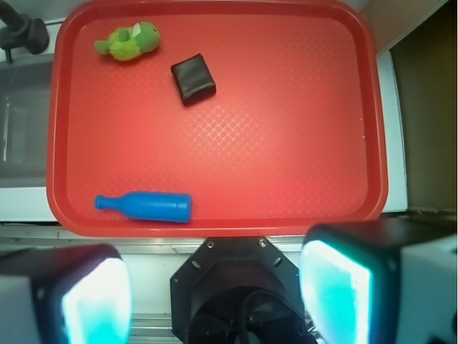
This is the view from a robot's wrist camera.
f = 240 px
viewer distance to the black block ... 11 inches
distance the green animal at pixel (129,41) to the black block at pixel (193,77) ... 4 inches
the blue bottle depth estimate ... 11 inches
